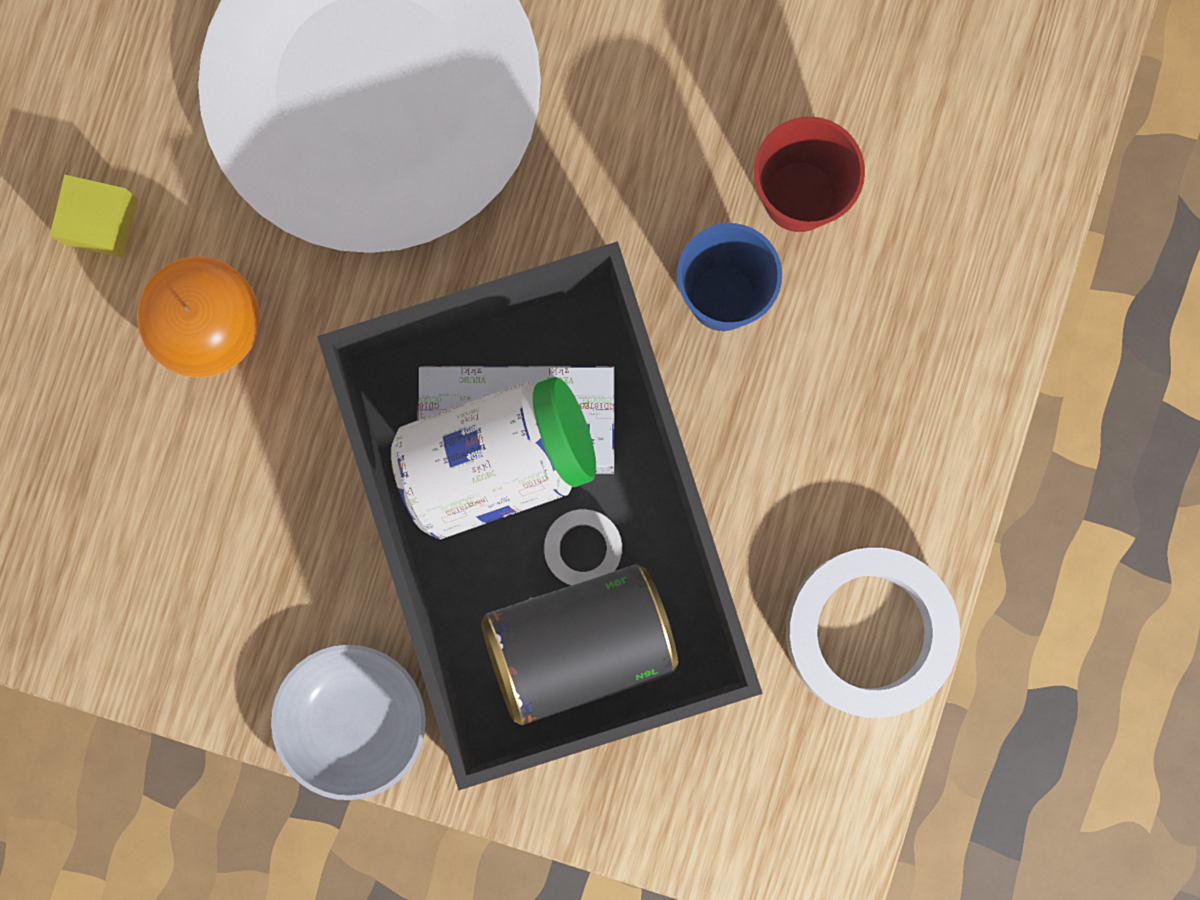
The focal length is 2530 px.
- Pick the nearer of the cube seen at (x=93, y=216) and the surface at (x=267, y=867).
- The cube seen at (x=93, y=216) is closer to the camera.
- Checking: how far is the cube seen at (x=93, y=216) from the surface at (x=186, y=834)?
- Close to 0.82 m.
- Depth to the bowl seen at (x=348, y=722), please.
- About 1.70 m from the camera.
